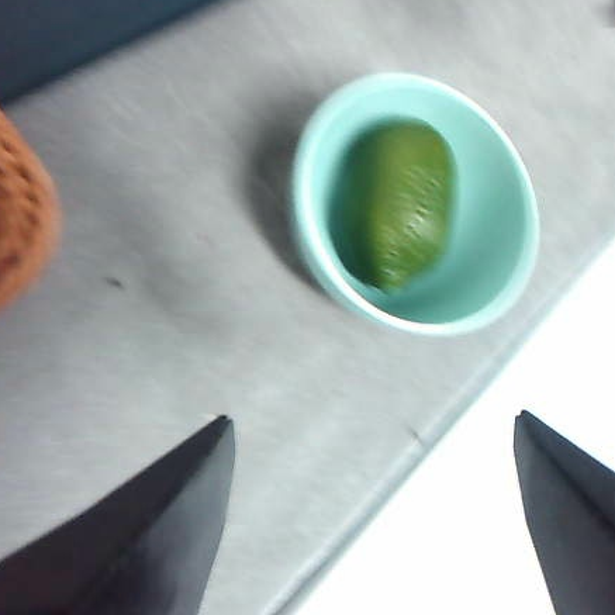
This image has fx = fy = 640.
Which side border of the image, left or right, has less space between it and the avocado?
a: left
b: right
b
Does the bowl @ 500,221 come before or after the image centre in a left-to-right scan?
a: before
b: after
b
